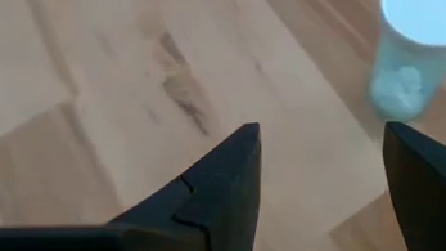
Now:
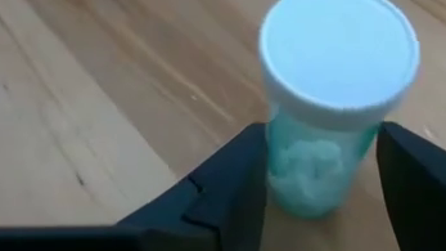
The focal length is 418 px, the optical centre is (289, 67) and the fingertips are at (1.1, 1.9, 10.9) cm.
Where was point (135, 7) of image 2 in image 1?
out of view
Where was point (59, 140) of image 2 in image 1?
[244, 39]
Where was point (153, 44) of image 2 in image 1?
out of view
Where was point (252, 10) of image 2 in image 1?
out of view
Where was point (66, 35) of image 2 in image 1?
out of view
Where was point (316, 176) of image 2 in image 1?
[407, 92]
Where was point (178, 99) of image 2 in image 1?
[323, 20]
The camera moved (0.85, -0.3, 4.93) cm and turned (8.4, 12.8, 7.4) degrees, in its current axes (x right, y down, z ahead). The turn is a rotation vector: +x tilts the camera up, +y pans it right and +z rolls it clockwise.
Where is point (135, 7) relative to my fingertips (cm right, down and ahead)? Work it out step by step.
Match in image 1: out of view, so can't triangulate
Depth ≈ 15.2 cm
Right of the camera = (x − centre x) × depth / focal length = (135 − 289) × 15.2 / 418 = -5.6 cm
Down from the camera = (y − centre y) × depth / focal length = (7 − 67) × 15.2 / 418 = -2.2 cm
Offset = (right, down, depth) − fingertips = (-5.6, -2.2, 15.2) − (1.1, 1.9, 10.9) = (-6.7, -4.1, 4.3) cm
If I closed now, would that point be between the fingertips? no
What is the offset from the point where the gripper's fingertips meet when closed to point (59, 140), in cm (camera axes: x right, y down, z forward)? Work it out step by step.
Match in image 1: (244, 39)
Lens distortion: small
With the camera's turn undone = (244, 39) rotated by (-8.4, -12.8, -7.4) degrees = (146, 113)
Parallax in x = 146 − 59 = 87 px
Pixels from centre = 146 − 289 = -143 px
Depth = (focal length × move right − pixels from centre × move ahead) / parallax = (418 × 0.85 − (-143) × 4.93) / 87 = (355.3 − (-704.99)) / 87 = 1060.29 / 87 = 12.2 cm
Right of the camera = (x − centre x) × depth / focal length = (59 − 289) × 12.2 / 418 = -6.7 cm
Down from the camera = (y − centre y) × depth / focal length = (140 − 67) × 12.2 / 418 = 2.1 cm
Offset = (right, down, depth) − fingertips = (-6.7, 2.1, 12.2) − (1.1, 1.9, 10.9) = (-7.8, 0.2, 1.3) cm
If I closed now, would that point be between the fingertips? no
